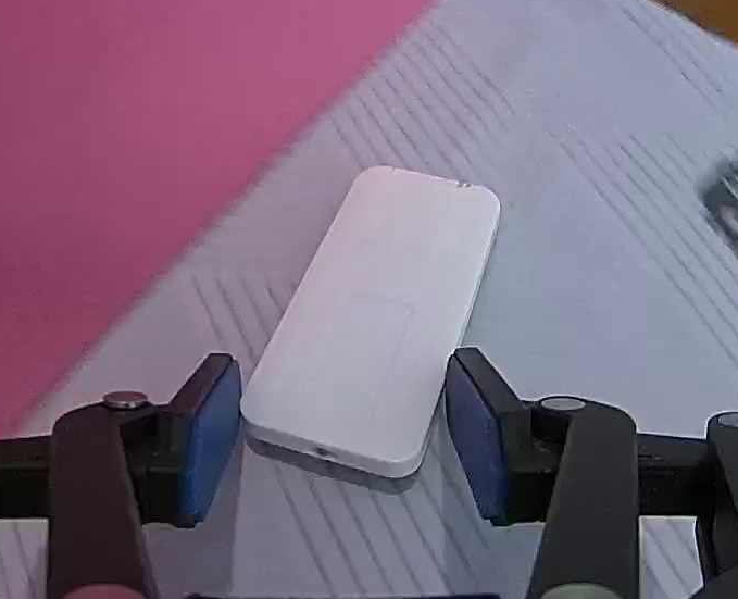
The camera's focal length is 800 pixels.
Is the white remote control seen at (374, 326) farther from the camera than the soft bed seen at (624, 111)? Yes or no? no
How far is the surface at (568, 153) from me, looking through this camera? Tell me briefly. Maybe 8.9 in.
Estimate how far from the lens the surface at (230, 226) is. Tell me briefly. Roughly 8.2 in from the viewpoint.
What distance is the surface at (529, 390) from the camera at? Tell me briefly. 7.2 in from the camera.
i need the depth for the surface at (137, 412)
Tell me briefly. 4.0 in from the camera.
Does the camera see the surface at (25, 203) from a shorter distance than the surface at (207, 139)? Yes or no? yes
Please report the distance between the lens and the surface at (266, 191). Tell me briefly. I'd estimate 8.5 in.
